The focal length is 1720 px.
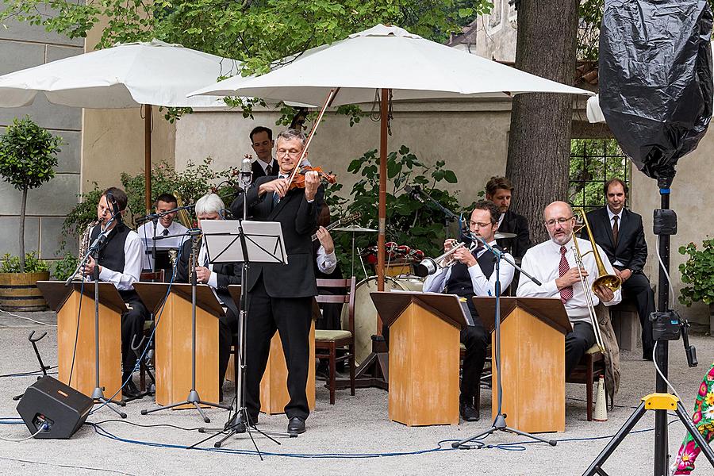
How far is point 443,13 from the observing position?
1571 cm

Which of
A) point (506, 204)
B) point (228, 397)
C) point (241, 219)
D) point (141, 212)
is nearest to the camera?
point (241, 219)

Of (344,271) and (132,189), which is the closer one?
(344,271)

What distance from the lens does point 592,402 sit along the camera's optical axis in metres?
11.4

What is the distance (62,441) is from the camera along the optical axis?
9970 millimetres

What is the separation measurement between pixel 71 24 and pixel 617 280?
719 cm

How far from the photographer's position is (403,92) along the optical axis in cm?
1363

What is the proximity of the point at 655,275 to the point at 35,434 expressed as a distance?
1134cm

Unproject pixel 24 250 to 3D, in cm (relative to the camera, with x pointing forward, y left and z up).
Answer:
(2128, 412, -15)

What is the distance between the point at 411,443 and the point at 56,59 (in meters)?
12.6

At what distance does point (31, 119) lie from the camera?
21192 mm

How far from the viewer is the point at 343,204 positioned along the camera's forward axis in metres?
19.8

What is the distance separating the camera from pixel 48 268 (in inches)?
845

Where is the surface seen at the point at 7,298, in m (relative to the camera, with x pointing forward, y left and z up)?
(20.28, 4.13, -0.72)

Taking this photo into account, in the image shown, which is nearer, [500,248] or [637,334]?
[500,248]

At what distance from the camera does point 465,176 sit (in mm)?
20670

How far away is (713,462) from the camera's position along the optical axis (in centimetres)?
668

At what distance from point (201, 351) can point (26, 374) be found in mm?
2504

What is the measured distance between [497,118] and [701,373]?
688 cm

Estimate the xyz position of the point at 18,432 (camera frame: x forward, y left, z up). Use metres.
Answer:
(10.27, 2.02, -1.17)

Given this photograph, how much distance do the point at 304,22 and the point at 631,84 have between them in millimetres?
6763

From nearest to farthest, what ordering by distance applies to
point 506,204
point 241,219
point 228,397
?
point 241,219 < point 228,397 < point 506,204
